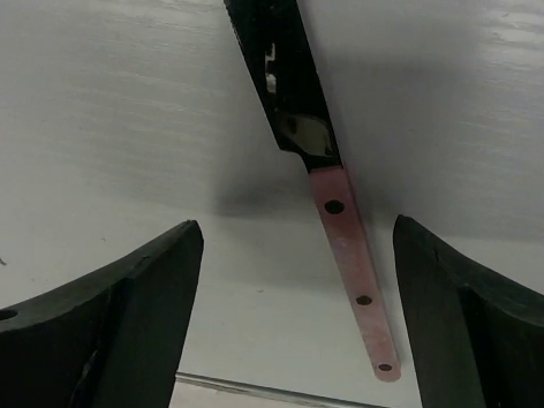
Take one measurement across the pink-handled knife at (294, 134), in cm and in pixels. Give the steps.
True size ≈ 1.7 cm
Edges: (275, 140), (330, 124)
Apparent size = √((330 − 275)² + (140 − 124)²) = 57 px
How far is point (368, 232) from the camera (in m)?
0.156
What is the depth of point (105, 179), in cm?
15.3
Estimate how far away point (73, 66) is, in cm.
12.8
